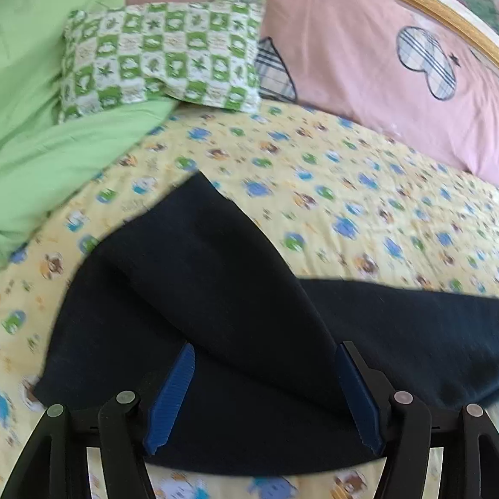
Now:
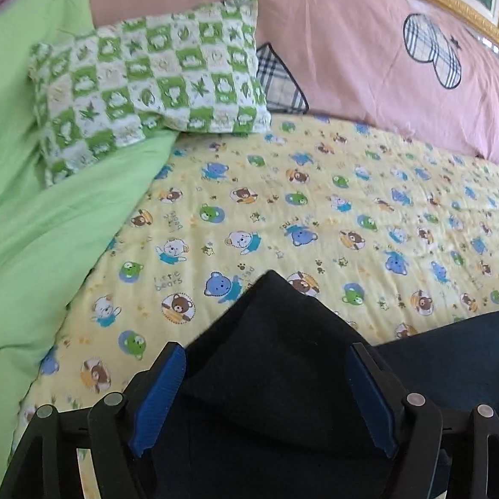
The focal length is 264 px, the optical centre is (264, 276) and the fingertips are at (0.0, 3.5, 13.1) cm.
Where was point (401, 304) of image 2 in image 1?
[343, 261]
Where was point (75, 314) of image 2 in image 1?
[52, 221]
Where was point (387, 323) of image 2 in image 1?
[323, 272]
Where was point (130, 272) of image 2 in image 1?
[105, 196]
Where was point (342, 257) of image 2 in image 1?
[291, 212]
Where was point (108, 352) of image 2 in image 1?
[68, 249]
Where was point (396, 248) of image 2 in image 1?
[349, 217]
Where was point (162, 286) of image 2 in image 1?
[127, 207]
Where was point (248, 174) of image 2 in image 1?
[226, 140]
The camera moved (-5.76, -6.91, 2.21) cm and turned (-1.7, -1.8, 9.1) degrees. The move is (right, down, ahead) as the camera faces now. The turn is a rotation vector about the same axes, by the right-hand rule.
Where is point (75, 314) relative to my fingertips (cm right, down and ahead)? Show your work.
Same point in image 1: (52, 221)
Lens distortion: too large to triangulate
Depth: about 20.9 cm
Right of the camera: about -18.6 cm
Down from the camera: about 3.8 cm
Offset = (right, down, depth) - fingertips = (-18.6, 3.8, 20.9) - (0.0, 3.5, 13.1) = (-18.6, 0.3, 7.8) cm
Between the fingers? no
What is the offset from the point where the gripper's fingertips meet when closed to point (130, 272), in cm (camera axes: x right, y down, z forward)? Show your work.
Same point in image 1: (105, 196)
Lens distortion: too large to triangulate
Depth: about 24.5 cm
Right of the camera: about -13.7 cm
Down from the camera: about -0.4 cm
Offset = (right, down, depth) - fingertips = (-13.7, -0.4, 24.5) - (0.0, 3.5, 13.1) = (-13.7, -3.9, 11.4) cm
Between the fingers? no
